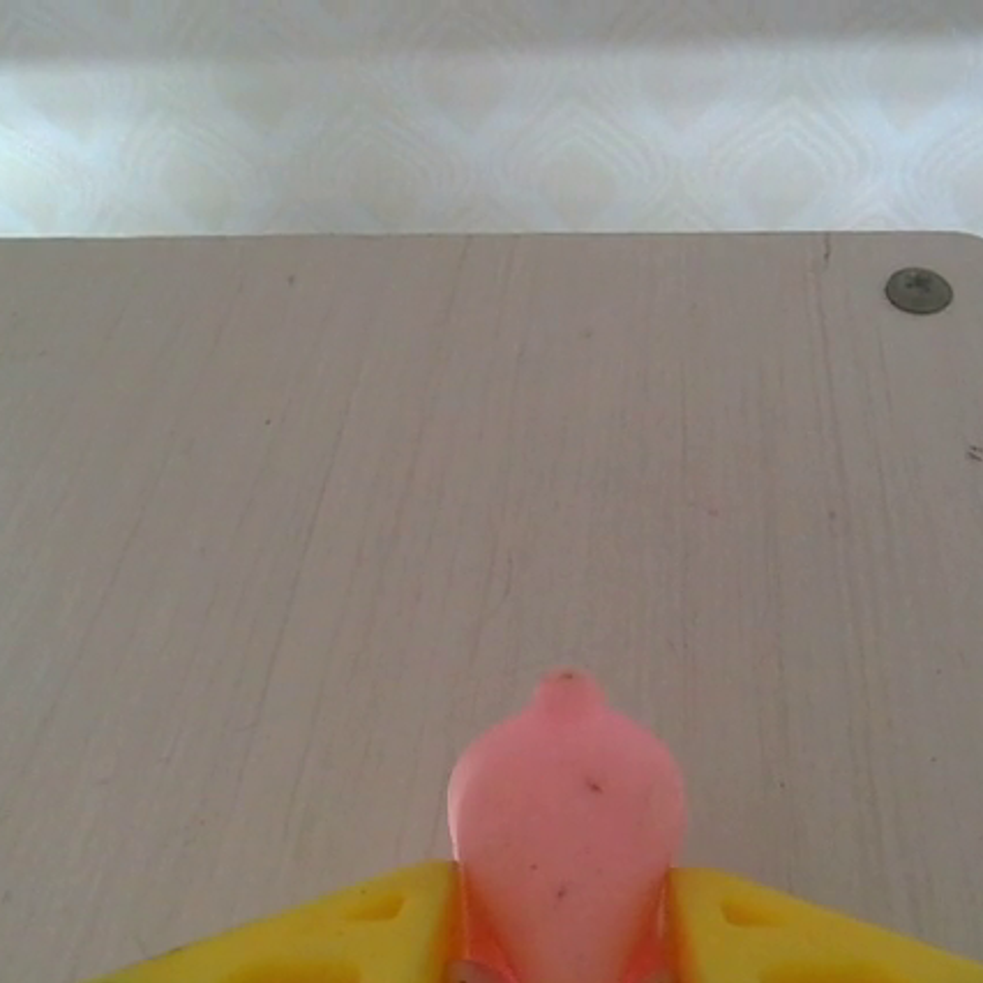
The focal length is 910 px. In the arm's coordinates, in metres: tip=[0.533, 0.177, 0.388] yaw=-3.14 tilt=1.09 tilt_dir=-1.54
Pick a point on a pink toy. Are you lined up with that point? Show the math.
Pink toy: at (566, 797)
Spot straight below the gripper: (563, 911)
Gap right in the picture ≈ 0.001 m
Gap up in the picture ≈ 0.008 m
Picture right, in the arm's axes = (cos(yaw), sin(yaw)) = (cos(-3.14), sin(-3.14)) = (-1.000, -0.002)
Picture up, in the arm's axes = (-sin(yaw), cos(yaw)) = (0.002, -1.000)
Move = gap right · picture right + gap up · picture up = 0.001 · (-1.000, -0.002) + 0.008 · (0.002, -1.000) = (-0.001, -0.008) m
Goal = tip + move = (0.533, 0.177) + (-0.001, -0.008) = (0.532, 0.169) m
Distance to move = √((-0.001)² + (-0.008)²) = 0.008 m
Lined up (within 0.02 m)? 0.008 < 0.02, so yes
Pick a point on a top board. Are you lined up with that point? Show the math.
Top board: at (400, 511)
Spot straight below the gripper: (563, 911)
Gap right in the picture ≈ -0.029 m
Gap up in the picture ≈ 0.071 m
Picture right, in the arm's axes = (cos(yaw), sin(yaw)) = (cos(-3.14), sin(-3.14)) = (-1.000, -0.002)
Picture up, in the arm's axes = (-sin(yaw), cos(yaw)) = (0.002, -1.000)
Move = gap right · picture right + gap up · picture up = -0.029 · (-1.000, -0.002) + 0.071 · (0.002, -1.000) = (0.029, -0.071) m
Goal = tip + move = (0.533, 0.177) + (0.029, -0.071) = (0.562, 0.106) m
Distance to move = √(0.029² + (-0.071)²) = 0.077 m
Lined up (within 0.02 m)? 0.077 ≥ 0.02, so no
